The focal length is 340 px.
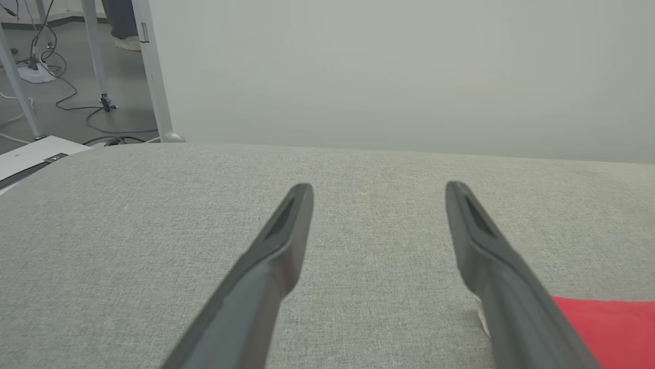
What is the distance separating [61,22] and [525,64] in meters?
2.754

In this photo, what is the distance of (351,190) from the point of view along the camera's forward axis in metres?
0.336

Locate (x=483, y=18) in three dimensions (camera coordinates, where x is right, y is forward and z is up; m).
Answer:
(0.258, 0.511, 0.276)

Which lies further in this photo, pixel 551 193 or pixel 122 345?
pixel 551 193

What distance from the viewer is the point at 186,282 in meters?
0.242

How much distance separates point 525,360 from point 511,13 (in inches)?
23.87

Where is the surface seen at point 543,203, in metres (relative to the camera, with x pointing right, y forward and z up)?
(0.230, 0.331, -0.020)

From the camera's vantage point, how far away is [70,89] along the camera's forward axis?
1395 mm

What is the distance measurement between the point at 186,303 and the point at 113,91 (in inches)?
58.48

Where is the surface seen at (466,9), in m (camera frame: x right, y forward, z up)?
(0.225, 0.506, 0.286)

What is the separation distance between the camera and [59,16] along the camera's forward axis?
7.065 feet

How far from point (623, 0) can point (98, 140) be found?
1333 millimetres

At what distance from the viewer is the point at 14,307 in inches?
8.87

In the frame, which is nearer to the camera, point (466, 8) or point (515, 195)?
point (515, 195)

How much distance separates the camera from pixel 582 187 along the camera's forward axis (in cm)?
36.6

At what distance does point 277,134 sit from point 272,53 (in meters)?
0.153

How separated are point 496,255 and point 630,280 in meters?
0.279

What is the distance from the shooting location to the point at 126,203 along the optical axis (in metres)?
0.314

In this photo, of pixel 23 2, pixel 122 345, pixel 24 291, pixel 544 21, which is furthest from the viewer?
pixel 23 2

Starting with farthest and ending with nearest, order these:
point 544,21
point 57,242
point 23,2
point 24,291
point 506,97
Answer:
point 23,2
point 506,97
point 544,21
point 57,242
point 24,291

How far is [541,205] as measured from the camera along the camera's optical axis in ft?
1.080

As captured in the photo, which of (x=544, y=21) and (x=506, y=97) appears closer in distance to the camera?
(x=544, y=21)

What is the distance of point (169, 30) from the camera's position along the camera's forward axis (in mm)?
565
